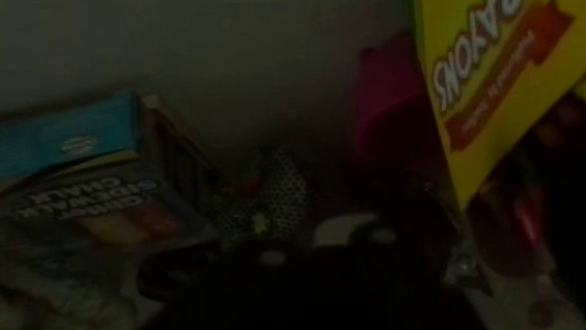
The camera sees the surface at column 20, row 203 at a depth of 28 cm.
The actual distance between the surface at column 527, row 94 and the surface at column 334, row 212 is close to 15 cm.
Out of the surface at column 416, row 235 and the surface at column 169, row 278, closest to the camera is the surface at column 416, row 235.
